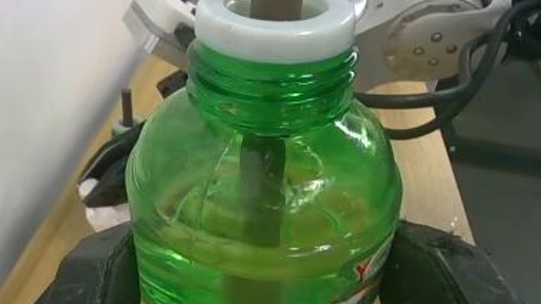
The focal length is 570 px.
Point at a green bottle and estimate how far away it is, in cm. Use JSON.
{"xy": [263, 181], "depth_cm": 7.8}
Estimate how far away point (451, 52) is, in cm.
29.1
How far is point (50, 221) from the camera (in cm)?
37.8
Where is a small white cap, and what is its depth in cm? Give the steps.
Pixel: (226, 27)
Edges: (197, 18), (353, 28)
Size in the image = √((353 − 197)² + (28 − 18)²) = 156 px
True size ≈ 2.0 cm
Depth = focal length × true size / size in the image = 570 × 2.0 / 156 = 7.3 cm
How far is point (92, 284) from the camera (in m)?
0.075
